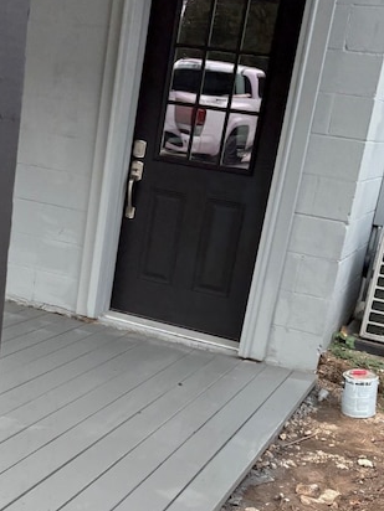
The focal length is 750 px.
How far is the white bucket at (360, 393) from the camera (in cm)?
367.8
